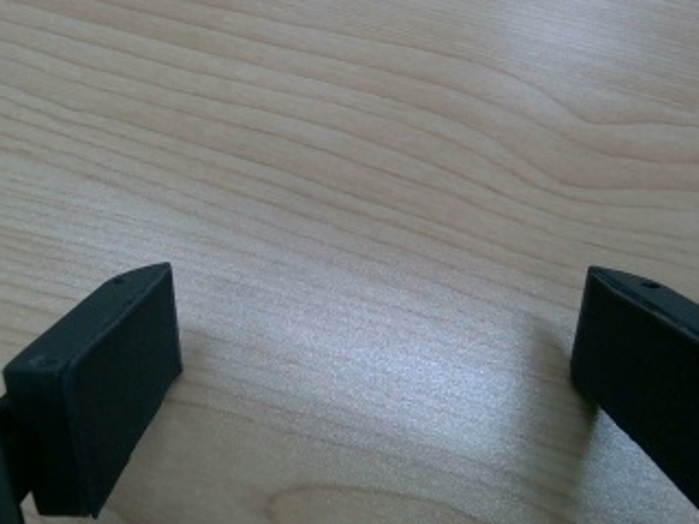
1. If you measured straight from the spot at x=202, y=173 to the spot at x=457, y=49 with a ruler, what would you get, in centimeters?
Going straight from the spot at x=202, y=173 to the spot at x=457, y=49 covers 8.8 cm.
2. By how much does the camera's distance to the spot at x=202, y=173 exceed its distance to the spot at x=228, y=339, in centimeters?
From the viewpoint, the spot at x=202, y=173 is farther than the spot at x=228, y=339 by approximately 2.0 cm.
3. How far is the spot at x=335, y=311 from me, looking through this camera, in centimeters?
From the viewpoint of this photo, the spot at x=335, y=311 is 10.7 cm away.
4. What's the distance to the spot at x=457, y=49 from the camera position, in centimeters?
In camera coordinates, the spot at x=457, y=49 has a depth of 14.9 cm.
